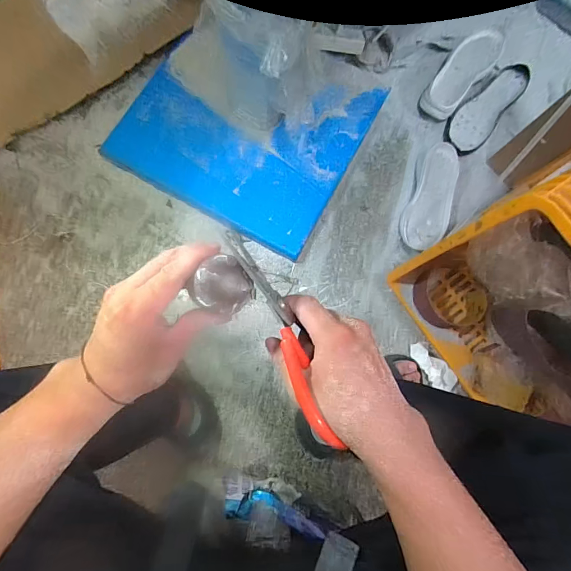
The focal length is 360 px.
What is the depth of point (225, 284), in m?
0.256
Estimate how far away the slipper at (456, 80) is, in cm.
87.4
